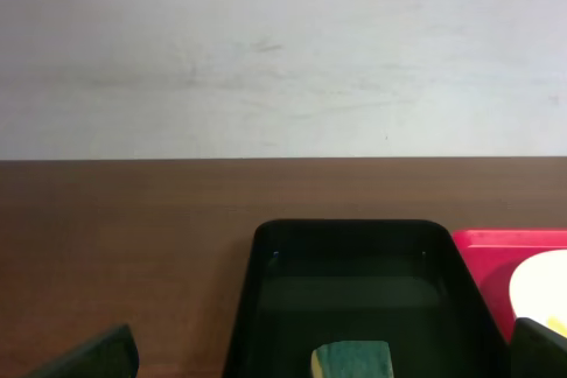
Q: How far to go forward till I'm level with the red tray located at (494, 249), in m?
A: 0.279 m more.
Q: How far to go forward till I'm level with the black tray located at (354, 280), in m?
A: 0.225 m more.
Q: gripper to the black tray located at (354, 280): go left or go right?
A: For the black tray located at (354, 280), it's right.
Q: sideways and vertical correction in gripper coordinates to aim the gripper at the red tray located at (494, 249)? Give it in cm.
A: In the tool frame, pointing the fingers straight at the red tray located at (494, 249) calls for a shift of 18.3 cm right and 15.0 cm down.
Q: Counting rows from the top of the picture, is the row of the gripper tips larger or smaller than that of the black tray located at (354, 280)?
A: The row number is larger for the gripper tips.
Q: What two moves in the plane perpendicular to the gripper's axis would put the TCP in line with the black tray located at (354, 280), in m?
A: It's 0.028 m right and 0.151 m down in the gripper's frame.
